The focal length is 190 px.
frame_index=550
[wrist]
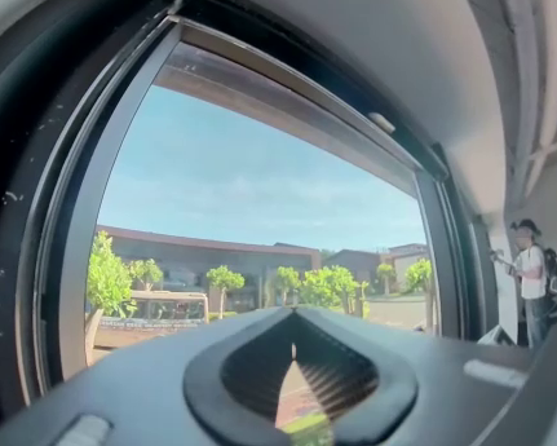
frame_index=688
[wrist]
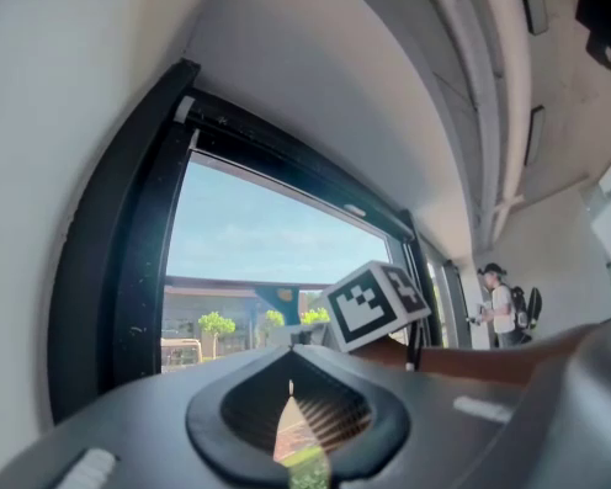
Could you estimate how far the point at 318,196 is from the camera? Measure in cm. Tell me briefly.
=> From the lens, the point at 318,196 is about 34.5cm away.
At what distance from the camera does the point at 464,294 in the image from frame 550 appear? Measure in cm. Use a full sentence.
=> The estimated depth of the point at 464,294 in the image from frame 550 from the camera is 39.7cm.
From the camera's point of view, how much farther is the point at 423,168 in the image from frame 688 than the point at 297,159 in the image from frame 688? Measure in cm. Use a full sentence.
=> The front-to-back separation from the point at 297,159 in the image from frame 688 back to the point at 423,168 in the image from frame 688 is 22.8cm.
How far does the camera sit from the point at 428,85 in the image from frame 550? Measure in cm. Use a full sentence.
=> The image puts the point at 428,85 in the image from frame 550 at a depth of 33.7cm.
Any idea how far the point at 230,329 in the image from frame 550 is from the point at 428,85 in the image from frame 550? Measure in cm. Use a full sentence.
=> The 3D distance between the point at 230,329 in the image from frame 550 and the point at 428,85 in the image from frame 550 comes to 59.5cm.
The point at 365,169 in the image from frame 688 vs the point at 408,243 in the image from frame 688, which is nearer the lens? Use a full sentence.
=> Of the point at 365,169 in the image from frame 688 and the point at 408,243 in the image from frame 688, nearest the camera position is the point at 365,169 in the image from frame 688.
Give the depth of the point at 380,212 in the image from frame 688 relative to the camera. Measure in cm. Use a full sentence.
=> The camera is separated from the point at 380,212 in the image from frame 688 by 48.9cm.
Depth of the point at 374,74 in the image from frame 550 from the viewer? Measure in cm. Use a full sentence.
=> The scene depth at the point at 374,74 in the image from frame 550 is 33.8cm.
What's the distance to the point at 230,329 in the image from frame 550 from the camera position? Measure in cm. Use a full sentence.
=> Looking through the camera, the point at 230,329 in the image from frame 550 is about 7.9cm away.
